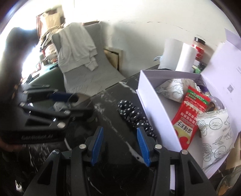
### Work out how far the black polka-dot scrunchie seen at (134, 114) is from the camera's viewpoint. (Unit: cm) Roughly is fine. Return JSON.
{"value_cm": 15}

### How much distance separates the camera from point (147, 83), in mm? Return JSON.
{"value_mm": 160}

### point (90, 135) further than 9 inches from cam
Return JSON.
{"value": false}

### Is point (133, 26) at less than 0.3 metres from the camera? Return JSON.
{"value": false}

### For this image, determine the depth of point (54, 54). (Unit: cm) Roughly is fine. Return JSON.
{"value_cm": 124}

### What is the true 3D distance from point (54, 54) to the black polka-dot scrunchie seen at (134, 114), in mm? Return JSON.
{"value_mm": 1929}

